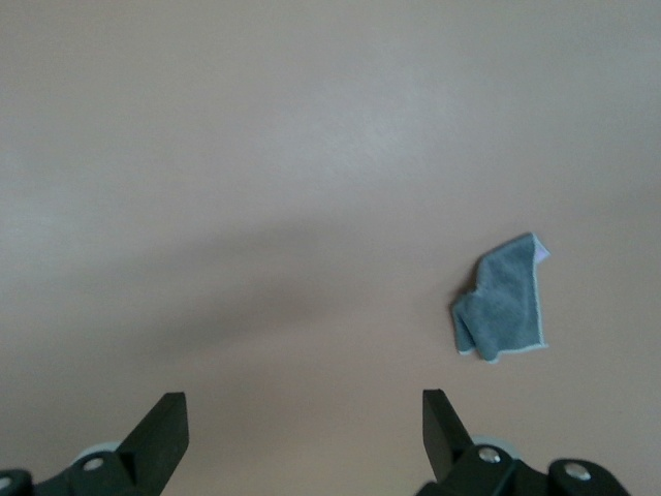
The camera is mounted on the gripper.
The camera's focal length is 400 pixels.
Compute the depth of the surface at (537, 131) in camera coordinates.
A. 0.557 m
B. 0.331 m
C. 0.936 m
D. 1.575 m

A

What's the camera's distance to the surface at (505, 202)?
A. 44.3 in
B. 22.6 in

B

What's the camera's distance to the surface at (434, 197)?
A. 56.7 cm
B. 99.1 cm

A

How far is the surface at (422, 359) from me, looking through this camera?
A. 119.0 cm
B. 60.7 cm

B

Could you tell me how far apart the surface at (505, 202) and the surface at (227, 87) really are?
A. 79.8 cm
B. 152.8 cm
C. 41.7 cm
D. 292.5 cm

C

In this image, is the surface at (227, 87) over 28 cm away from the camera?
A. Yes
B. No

A

